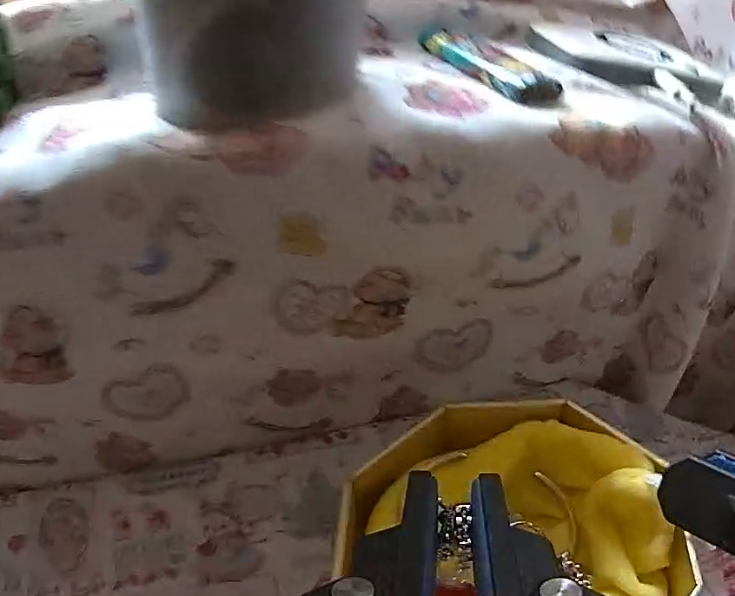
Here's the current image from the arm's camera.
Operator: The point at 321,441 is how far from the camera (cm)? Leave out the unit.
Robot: 23.8
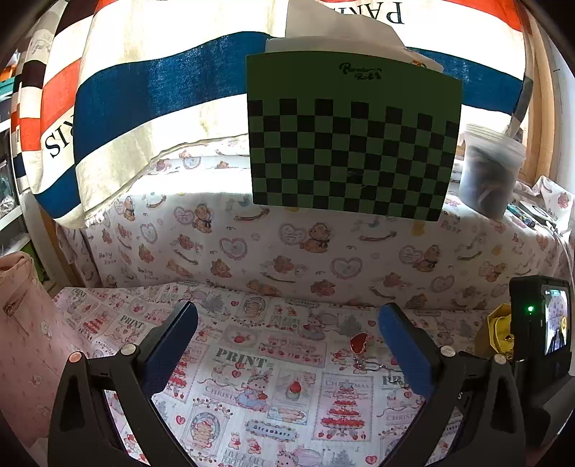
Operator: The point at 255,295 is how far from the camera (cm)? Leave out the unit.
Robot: 28.5
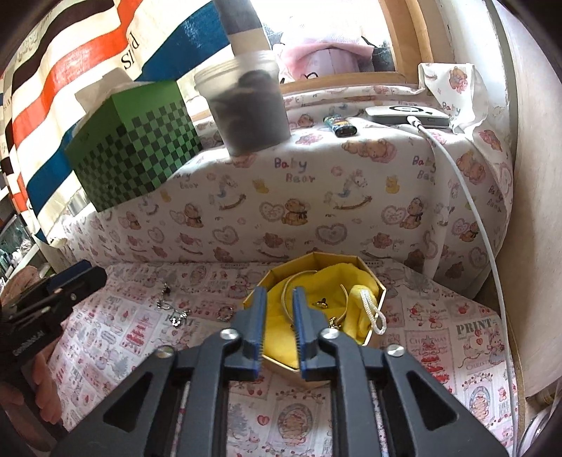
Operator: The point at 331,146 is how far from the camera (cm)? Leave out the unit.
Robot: 17.6
